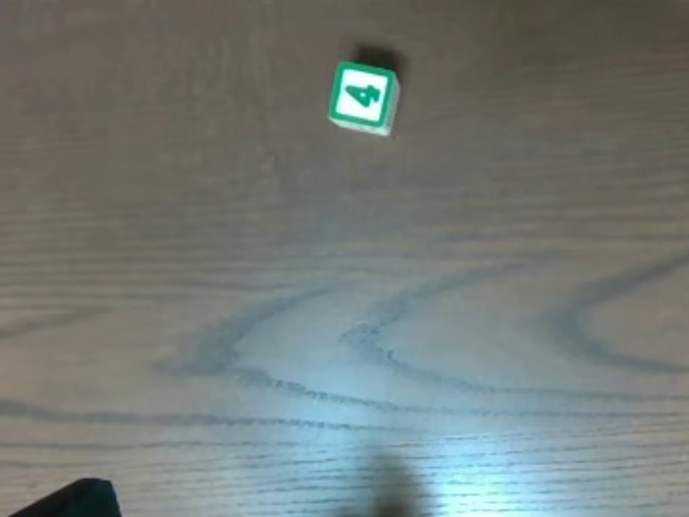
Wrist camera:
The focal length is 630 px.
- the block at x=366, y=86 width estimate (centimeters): 3
